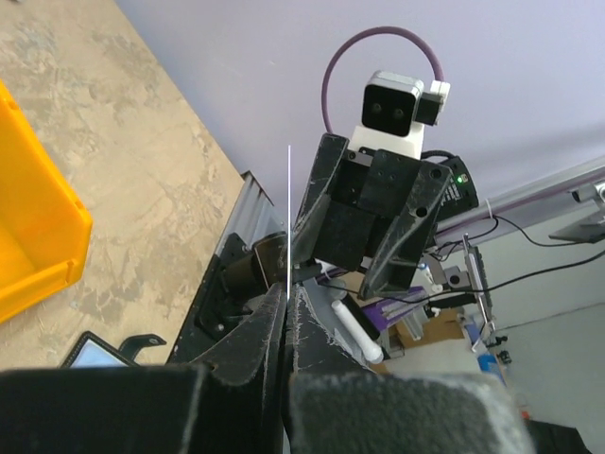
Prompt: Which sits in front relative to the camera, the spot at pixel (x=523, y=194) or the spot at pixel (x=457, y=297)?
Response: the spot at pixel (x=523, y=194)

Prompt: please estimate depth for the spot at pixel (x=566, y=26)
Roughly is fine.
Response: around 57 centimeters

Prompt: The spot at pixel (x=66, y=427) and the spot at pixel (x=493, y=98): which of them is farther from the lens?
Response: the spot at pixel (x=493, y=98)

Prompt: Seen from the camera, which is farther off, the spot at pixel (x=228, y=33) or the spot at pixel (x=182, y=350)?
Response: the spot at pixel (x=228, y=33)

